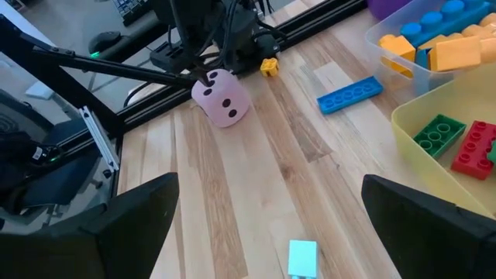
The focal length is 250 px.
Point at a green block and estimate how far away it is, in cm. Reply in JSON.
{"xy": [438, 136], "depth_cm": 30.6}
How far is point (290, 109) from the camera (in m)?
0.452
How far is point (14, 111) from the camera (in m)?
1.308
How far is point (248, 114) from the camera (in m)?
0.485
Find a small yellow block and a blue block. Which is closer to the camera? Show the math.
Small yellow block: at (455, 53), depth: about 27.4 cm
Blue block: at (366, 88), depth: about 39.7 cm
Compare the depths: 27.4 < 39.7
Closer: small yellow block
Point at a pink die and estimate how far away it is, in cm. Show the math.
Position in the image: (222, 99)
Endpoints: (205, 111), (239, 83)
Size in the image = sqrt((239 - 205)^2 + (111 - 83)^2) = 44 px
Actual size: about 7.8 cm
Depth = focal length * actual size / size in the image = 250 * 7.8 / 44 = 44.3 cm
